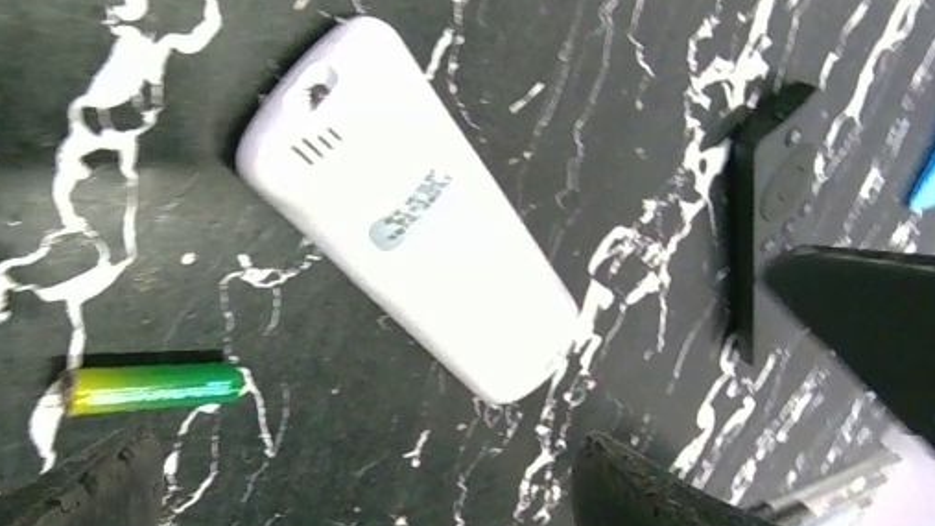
The green battery sits 6.4 centimetres from the gripper's fingertips.
